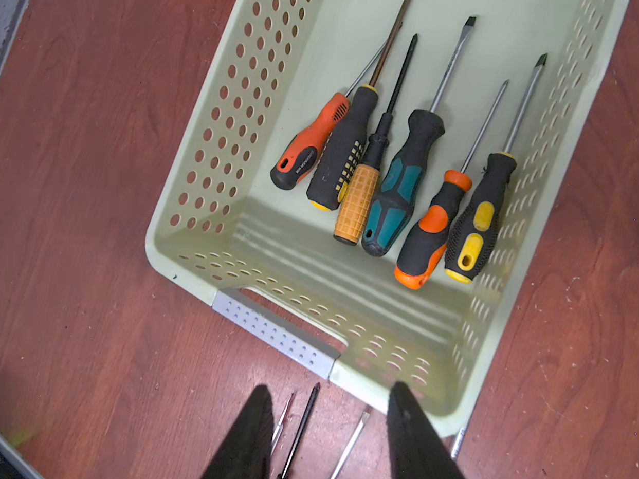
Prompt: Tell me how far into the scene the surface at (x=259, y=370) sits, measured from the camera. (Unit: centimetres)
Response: About 29 cm.

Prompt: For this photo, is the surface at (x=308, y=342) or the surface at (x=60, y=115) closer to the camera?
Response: That's the surface at (x=308, y=342).

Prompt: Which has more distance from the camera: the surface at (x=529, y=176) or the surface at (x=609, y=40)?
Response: I'd go with the surface at (x=529, y=176).

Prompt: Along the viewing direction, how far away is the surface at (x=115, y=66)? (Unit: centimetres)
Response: Maybe 38 cm.

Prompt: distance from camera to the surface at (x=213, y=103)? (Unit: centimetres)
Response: Roughly 23 cm.

